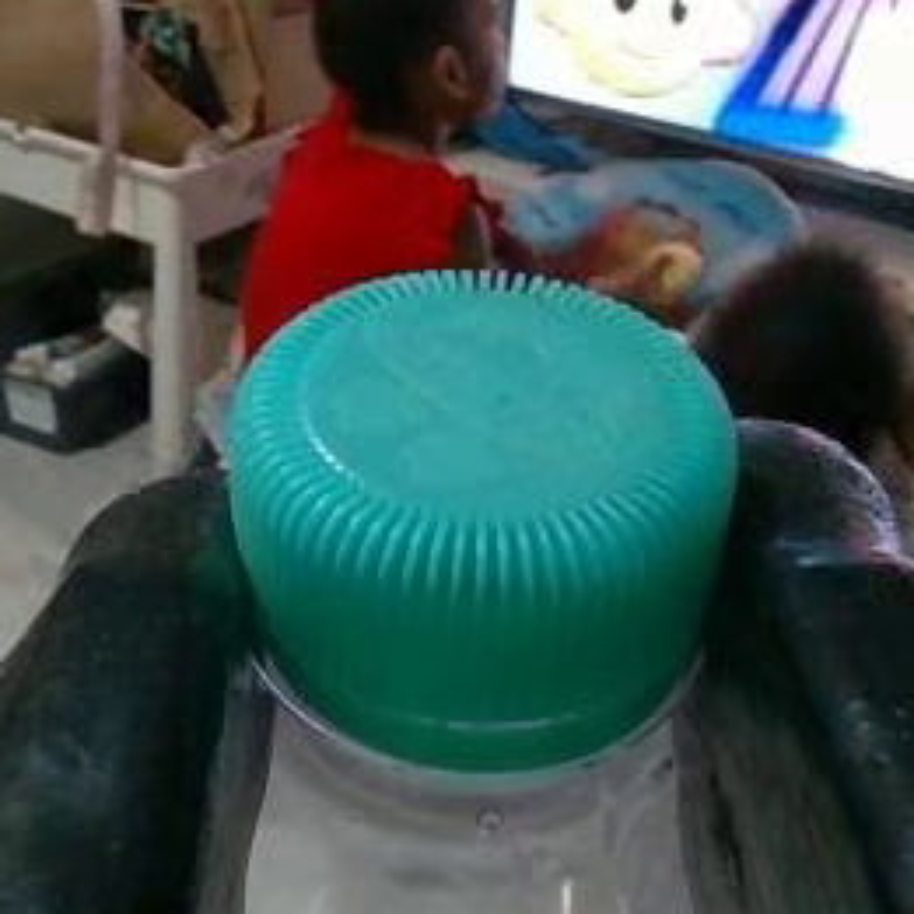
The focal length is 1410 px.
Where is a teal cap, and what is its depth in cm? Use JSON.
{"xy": [481, 513], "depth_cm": 7.3}
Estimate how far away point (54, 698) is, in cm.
6.8
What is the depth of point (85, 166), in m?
1.459
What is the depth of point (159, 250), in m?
1.460
